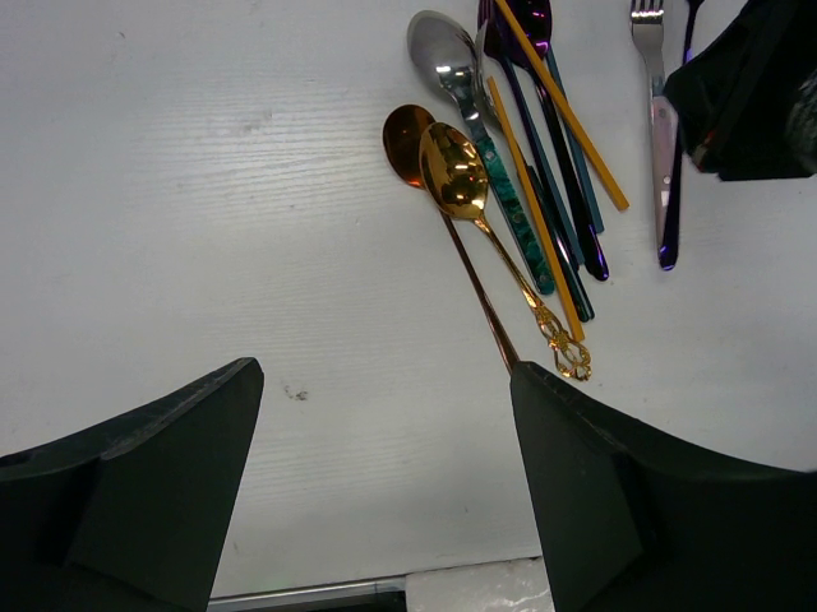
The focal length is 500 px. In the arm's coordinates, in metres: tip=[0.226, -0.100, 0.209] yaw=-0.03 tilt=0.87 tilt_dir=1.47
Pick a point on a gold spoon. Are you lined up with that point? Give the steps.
Gold spoon: at (455, 177)
Going straight down, the gripper lands at: (371, 334)
Gap right in the picture ≈ 0.052 m
Gap up in the picture ≈ 0.103 m
Picture right, in the arm's axes = (cos(yaw), sin(yaw)) = (cos(-0.03), sin(-0.03)) = (1.000, -0.030)
Picture up, in the arm's axes = (-sin(yaw), cos(yaw)) = (0.030, 1.000)
Move = gap right × picture right + gap up × picture up = 0.052 × (1.000, -0.030) + 0.103 × (0.030, 1.000) = (0.055, 0.101) m
Target = tip + move = (0.226, -0.100) + (0.055, 0.101) = (0.281, 0.001) m
Length of the move = √(0.055² + 0.101²) = 0.115 m
Lined up (within 0.02 m)? 0.115 ≥ 0.02, so no
